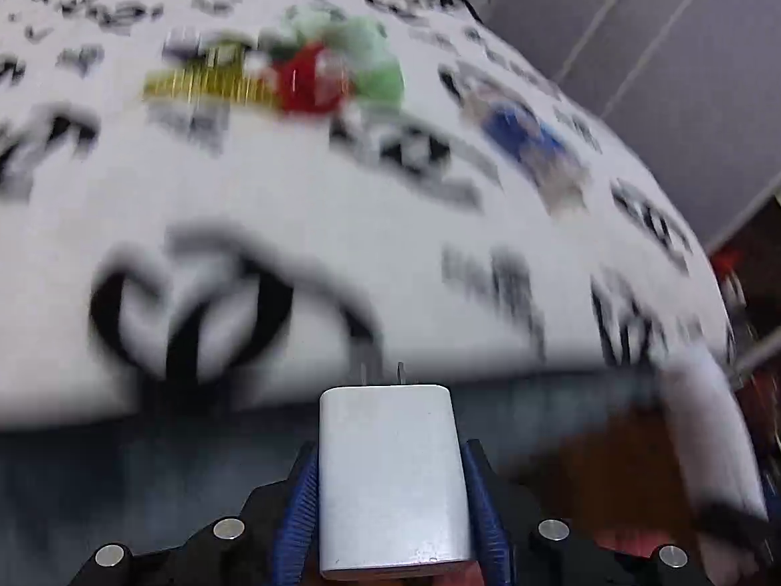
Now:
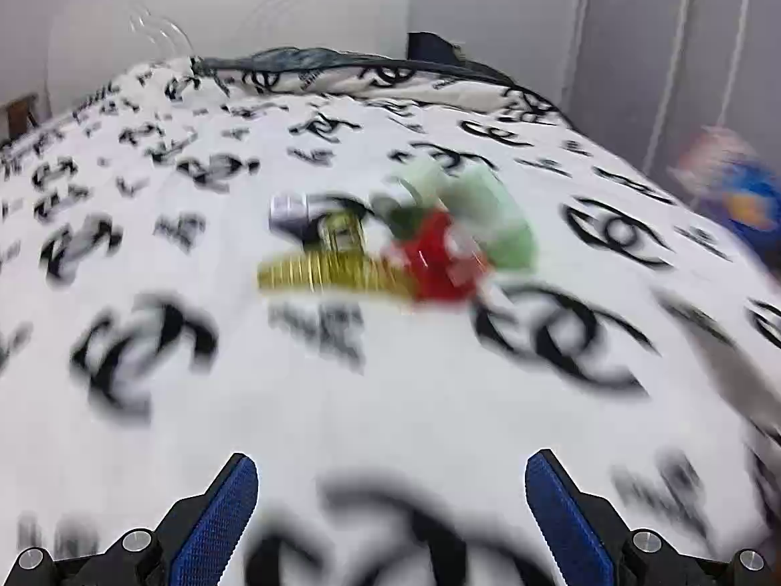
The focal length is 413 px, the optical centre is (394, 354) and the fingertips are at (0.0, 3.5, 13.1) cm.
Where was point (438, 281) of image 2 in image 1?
[303, 98]
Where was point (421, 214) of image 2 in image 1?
[301, 49]
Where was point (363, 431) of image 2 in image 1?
[212, 196]
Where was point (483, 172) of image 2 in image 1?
[366, 22]
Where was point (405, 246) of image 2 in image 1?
[280, 69]
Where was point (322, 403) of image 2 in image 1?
[182, 177]
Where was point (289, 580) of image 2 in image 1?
[128, 310]
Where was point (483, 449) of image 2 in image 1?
[315, 217]
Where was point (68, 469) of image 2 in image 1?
out of view
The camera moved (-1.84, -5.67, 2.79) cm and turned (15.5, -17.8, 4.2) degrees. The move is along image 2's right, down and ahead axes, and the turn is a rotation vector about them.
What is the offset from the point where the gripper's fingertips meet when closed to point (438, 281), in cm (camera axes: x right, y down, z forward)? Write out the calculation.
Match in image 1: (303, 98)
Lens distortion: too large to triangulate
Depth ≈ 26.0 cm
Right of the camera = (x - centre x) * depth / focal length = (438 - 394) * 26.0 / 413 = 2.8 cm
Down from the camera = (y - centre y) * depth / focal length = (281 - 354) * 26.0 / 413 = -4.6 cm
From the fingertips = (right, down, depth) - fingertips = (2.8, -4.6, 26.0) - (0.0, 3.5, 13.1) = (2.8, -8.1, 12.9) cm
Between the fingers? no
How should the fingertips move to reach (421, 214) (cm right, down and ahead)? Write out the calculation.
Match in image 1: (301, 49)
Lens distortion: too large to triangulate
Depth ≈ 30.4 cm
Right of the camera ≈ 2.1 cm
Down from the camera ≈ -10.7 cm
From the fingertips = (right, down, depth) - fingertips = (2.1, -10.7, 30.4) - (0.0, 3.5, 13.1) = (2.1, -14.2, 17.3) cm
Between the fingers? no
